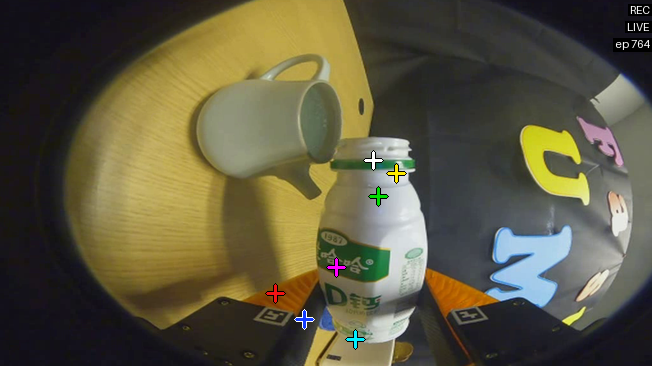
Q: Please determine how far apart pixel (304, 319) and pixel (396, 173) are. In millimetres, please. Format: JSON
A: {"estimate_mm": 94}
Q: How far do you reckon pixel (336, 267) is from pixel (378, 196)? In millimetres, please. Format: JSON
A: {"estimate_mm": 44}
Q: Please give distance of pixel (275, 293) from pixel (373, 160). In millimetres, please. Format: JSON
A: {"estimate_mm": 99}
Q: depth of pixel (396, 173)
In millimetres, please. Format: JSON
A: {"estimate_mm": 80}
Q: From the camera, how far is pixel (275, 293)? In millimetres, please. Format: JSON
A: {"estimate_mm": 94}
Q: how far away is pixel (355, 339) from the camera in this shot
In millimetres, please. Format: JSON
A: {"estimate_mm": 91}
